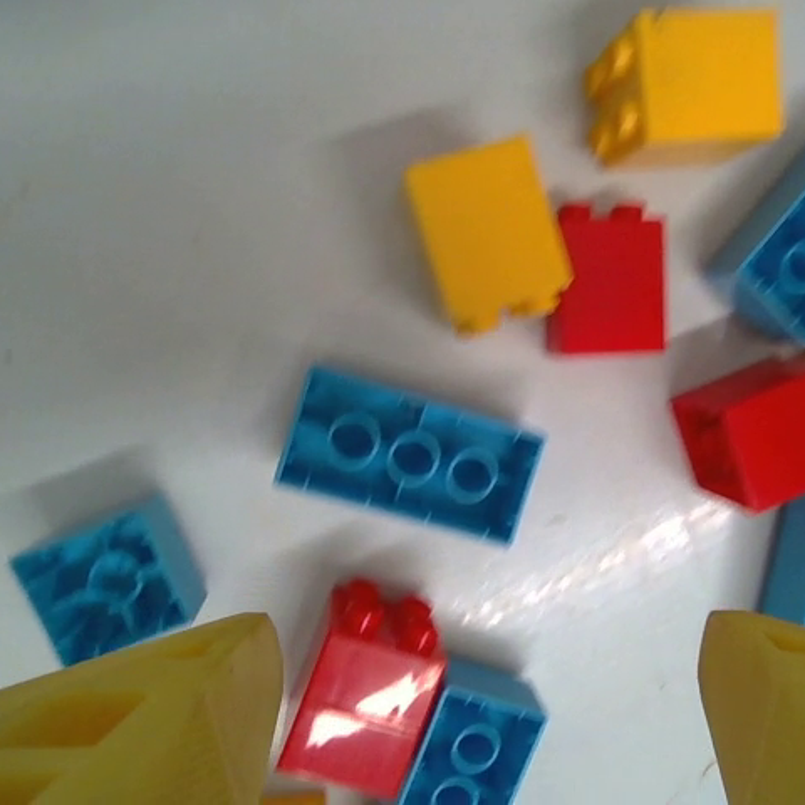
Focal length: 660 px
In a vertically flipped version of this photo, is the red block at (770, 431) on the left or right?
Answer: right
Looking from the camera, where would a wedge on the blue lego at (118, 579) stop it from drifting sideways into the red lego at (371, 691), right or left?
Answer: right
If the blue lego at (118, 579) were spun around to face directly away from the red block at (770, 431), which side of the picture would it be facing, right or left?
Answer: left
